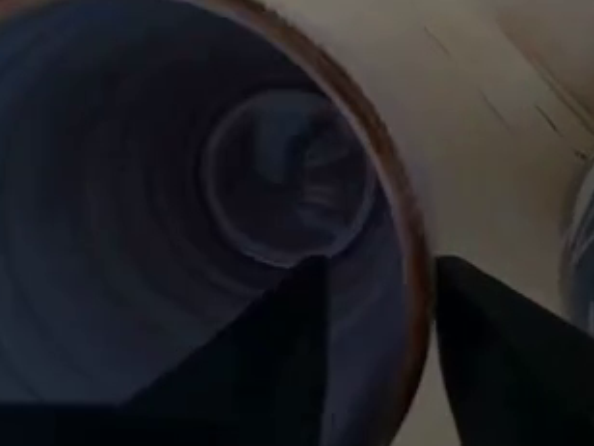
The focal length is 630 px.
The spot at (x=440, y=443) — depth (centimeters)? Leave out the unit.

19.2

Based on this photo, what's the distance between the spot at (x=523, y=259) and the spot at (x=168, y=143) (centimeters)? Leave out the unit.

10.2

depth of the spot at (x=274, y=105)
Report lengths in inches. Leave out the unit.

6.7

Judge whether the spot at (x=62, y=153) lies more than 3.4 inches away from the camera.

yes

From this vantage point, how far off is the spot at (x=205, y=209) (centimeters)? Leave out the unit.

17.4

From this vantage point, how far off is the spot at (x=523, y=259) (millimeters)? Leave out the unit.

174

